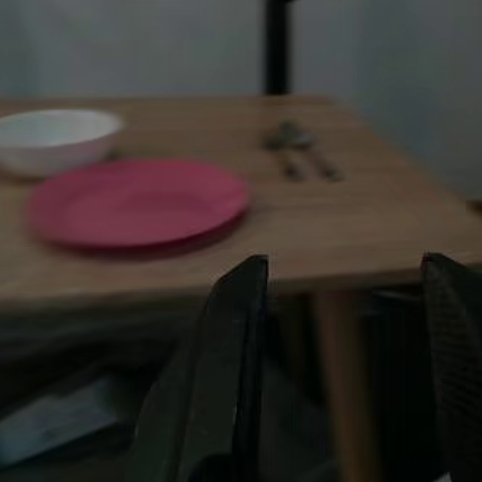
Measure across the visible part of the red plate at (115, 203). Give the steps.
Actual size ~ 19.6 cm
Edges: (29, 203), (247, 203)
Size in the image = 247 - 29 = 218 px
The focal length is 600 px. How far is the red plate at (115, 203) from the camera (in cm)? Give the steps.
Distance = focal length * actual size / size in the image = 600 * 19.6 / 218 = 53.9 cm
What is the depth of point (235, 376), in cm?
7.4
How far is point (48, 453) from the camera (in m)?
0.661
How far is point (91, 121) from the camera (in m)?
0.699
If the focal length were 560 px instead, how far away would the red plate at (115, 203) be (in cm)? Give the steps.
Distance = focal length * actual size / size in the image = 560 * 19.6 / 218 = 50.3 cm
